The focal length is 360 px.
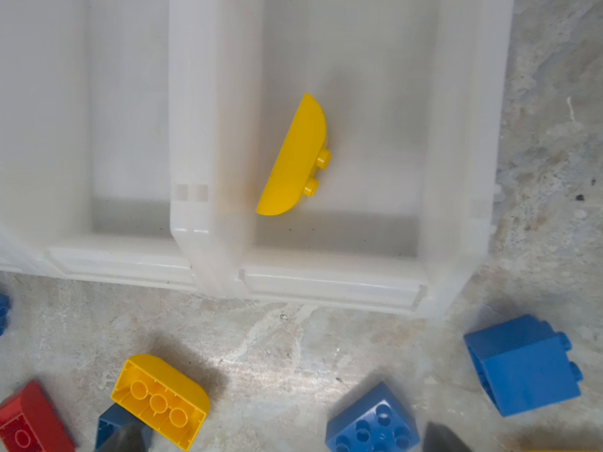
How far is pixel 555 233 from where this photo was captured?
0.20 metres

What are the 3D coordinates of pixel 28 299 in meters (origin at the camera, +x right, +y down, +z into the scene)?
(-0.211, 0.053, 0.267)

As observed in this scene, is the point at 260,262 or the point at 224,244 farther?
the point at 260,262

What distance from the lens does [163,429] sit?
234mm

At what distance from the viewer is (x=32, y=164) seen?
0.652 ft

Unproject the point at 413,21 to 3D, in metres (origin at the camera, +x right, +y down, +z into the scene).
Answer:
(0.062, -0.106, 0.206)

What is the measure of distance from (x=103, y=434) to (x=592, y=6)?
38.2 cm

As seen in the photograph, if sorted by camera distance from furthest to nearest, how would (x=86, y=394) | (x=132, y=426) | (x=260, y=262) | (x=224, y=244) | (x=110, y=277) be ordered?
(x=86, y=394) → (x=132, y=426) → (x=110, y=277) → (x=260, y=262) → (x=224, y=244)

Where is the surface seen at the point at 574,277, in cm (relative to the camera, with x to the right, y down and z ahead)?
(15.5, 2.8, 20.6)

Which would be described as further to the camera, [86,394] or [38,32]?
[86,394]

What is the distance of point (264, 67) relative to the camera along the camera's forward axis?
0.22 m

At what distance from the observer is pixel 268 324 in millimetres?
239

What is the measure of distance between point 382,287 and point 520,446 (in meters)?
0.14

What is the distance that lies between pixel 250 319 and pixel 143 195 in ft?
0.35

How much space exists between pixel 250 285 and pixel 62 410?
0.676 ft

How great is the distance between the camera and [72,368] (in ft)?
0.87

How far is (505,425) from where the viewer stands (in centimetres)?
21.9

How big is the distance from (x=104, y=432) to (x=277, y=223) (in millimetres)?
185

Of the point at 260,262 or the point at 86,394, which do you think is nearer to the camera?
the point at 260,262

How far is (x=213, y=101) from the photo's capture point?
0.15 m

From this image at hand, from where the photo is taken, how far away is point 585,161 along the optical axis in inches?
7.88

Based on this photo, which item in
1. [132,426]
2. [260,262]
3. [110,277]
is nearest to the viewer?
[260,262]

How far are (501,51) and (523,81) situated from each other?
0.291 ft
